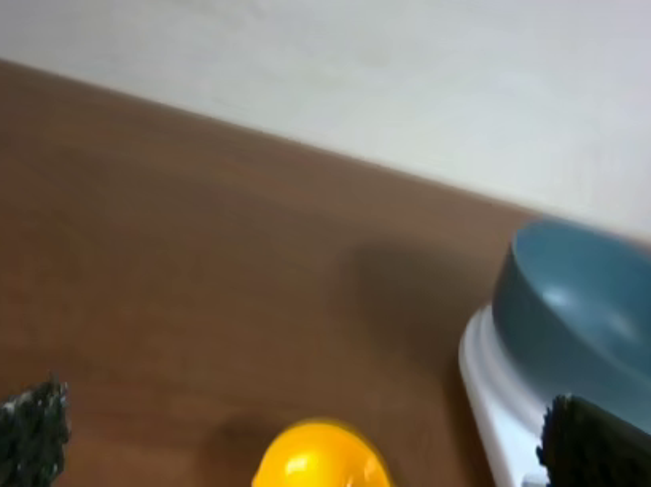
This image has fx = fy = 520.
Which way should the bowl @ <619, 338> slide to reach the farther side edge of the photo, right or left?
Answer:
left
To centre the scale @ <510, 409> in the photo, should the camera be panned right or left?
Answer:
right
